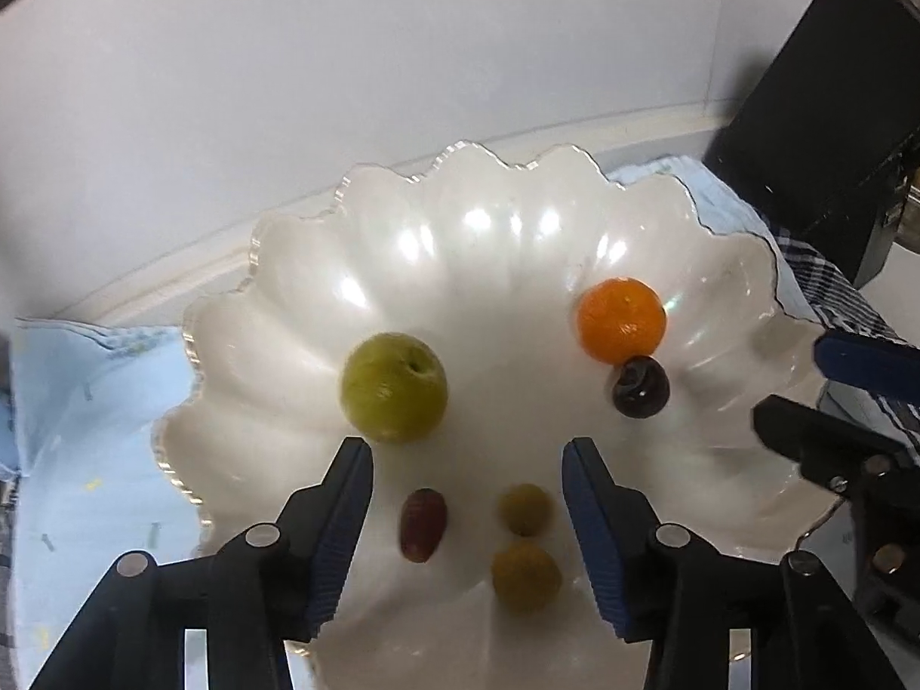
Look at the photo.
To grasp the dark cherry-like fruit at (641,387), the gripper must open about 1 in.
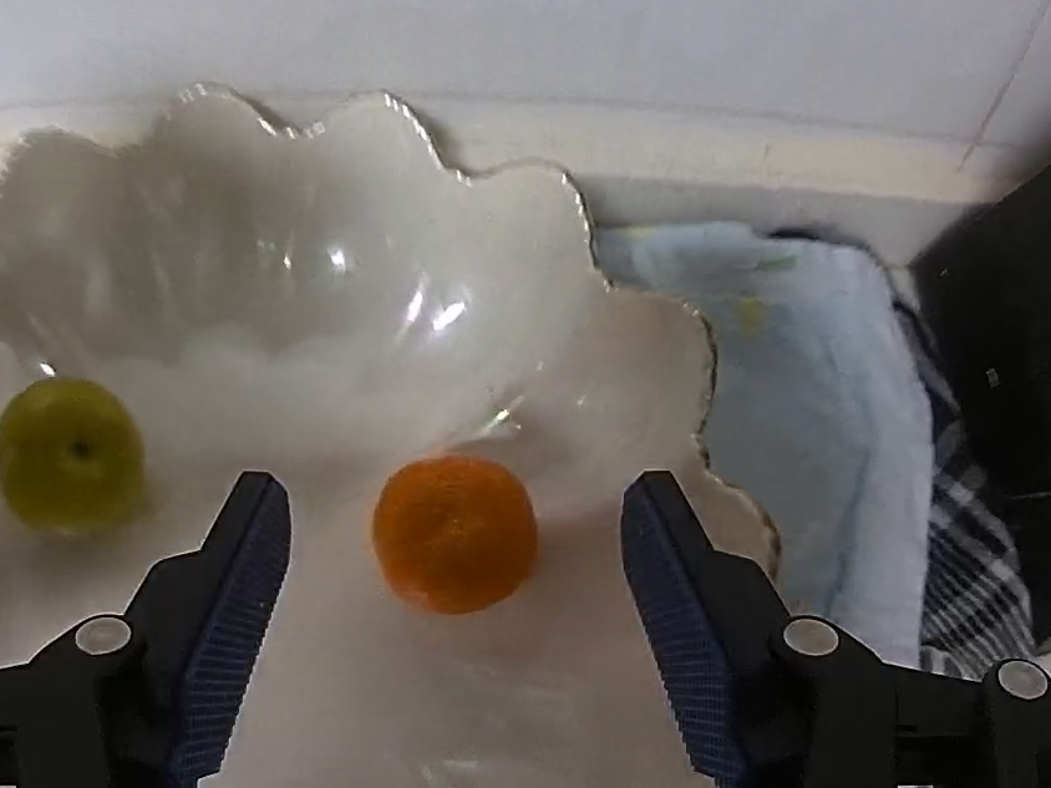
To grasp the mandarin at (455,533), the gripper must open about 2 in.
